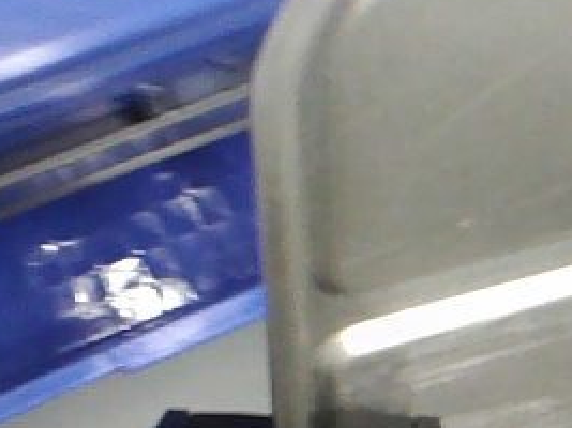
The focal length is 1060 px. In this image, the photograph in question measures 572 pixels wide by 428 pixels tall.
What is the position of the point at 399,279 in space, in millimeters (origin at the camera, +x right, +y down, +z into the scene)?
(14, 8, 127)

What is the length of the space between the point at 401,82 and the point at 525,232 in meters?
0.029

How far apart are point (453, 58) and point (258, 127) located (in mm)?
23

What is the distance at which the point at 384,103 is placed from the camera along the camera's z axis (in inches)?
4.57

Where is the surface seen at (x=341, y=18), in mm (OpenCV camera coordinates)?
(6, -21, 114)

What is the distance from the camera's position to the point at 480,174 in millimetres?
124

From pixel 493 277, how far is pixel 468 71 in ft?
0.101

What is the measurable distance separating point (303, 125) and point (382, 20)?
0.045 ft

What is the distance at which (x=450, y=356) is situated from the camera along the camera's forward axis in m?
0.140

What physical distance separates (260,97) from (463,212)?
31 millimetres

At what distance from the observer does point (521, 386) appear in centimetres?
14.9

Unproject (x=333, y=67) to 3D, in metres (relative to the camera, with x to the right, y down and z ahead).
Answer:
(0.005, -0.016, 0.114)

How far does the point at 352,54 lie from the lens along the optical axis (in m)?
0.114

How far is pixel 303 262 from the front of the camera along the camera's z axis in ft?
0.383

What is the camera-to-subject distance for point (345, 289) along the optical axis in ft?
0.409

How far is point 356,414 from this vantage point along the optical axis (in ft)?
0.372

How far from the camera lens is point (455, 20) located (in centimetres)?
11.5
